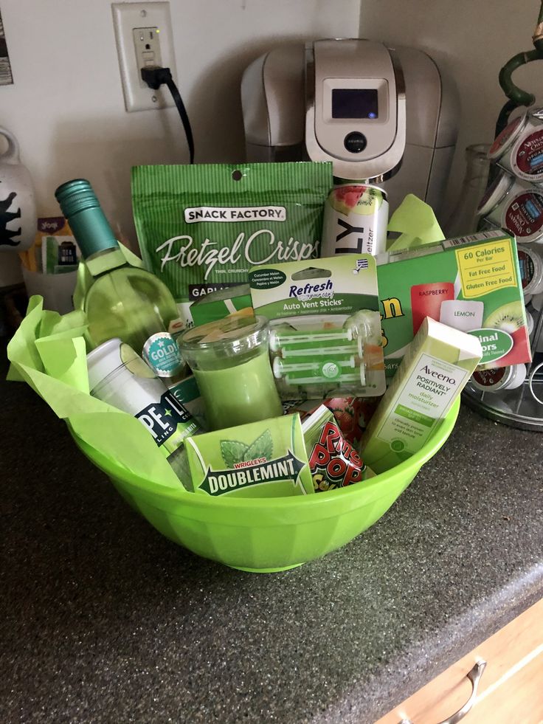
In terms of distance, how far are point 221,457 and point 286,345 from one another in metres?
0.14

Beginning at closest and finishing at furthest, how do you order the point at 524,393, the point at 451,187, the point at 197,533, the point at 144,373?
1. the point at 197,533
2. the point at 144,373
3. the point at 524,393
4. the point at 451,187

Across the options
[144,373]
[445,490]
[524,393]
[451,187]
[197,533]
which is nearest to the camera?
[197,533]

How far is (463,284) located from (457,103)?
1.35 ft

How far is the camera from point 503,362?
56cm

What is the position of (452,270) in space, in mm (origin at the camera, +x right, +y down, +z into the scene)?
(172, -87, 540)

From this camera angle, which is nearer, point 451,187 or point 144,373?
point 144,373

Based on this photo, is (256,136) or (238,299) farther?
(256,136)

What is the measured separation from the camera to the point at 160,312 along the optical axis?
63 centimetres

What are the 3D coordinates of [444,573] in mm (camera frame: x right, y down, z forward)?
(159, 195, 525)

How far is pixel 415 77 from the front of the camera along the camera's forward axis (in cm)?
80

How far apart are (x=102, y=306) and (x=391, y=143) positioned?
0.43 metres

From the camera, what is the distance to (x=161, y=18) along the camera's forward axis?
0.86 metres

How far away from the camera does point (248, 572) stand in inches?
20.7

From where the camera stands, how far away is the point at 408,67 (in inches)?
31.8

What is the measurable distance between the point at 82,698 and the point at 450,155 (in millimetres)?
801

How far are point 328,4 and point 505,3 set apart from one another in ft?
1.07

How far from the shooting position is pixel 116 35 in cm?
84

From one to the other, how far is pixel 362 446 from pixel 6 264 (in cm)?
66

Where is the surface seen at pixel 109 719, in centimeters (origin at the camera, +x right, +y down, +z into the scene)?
(-12, 26, 42)

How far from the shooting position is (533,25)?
0.78 meters

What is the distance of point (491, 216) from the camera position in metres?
0.68

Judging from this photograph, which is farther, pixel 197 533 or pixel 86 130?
pixel 86 130
